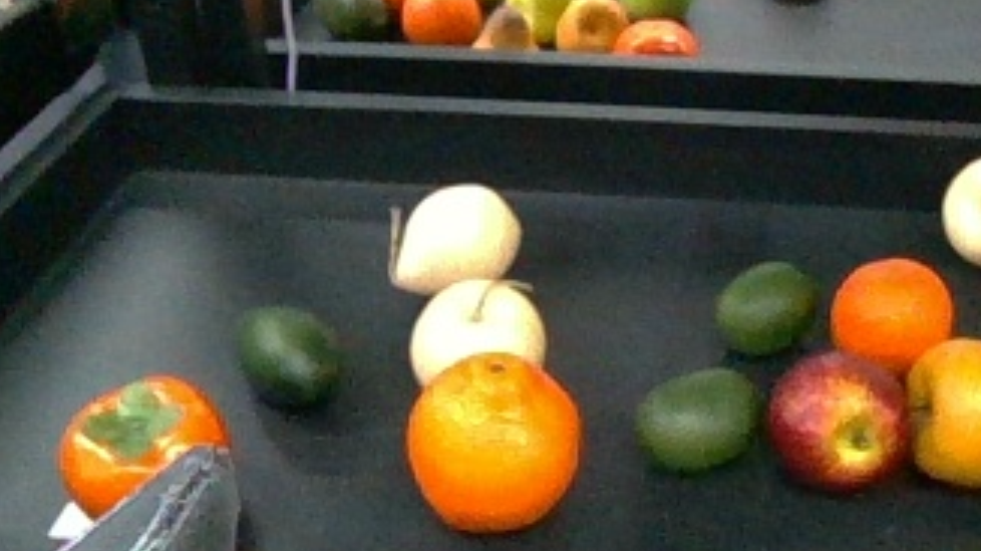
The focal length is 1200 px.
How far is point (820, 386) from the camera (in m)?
0.692
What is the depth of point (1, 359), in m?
0.823
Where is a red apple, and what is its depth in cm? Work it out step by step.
Position in the image: (835, 420)
Opposite edges: (768, 423), (910, 423)
Apparent size = 910 - 768 = 142 px
Physical size ≈ 8.0 cm
Depth = focal length × physical size / apparent size = 1200 × 8.0 / 142 = 67.6 cm
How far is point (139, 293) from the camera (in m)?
0.889
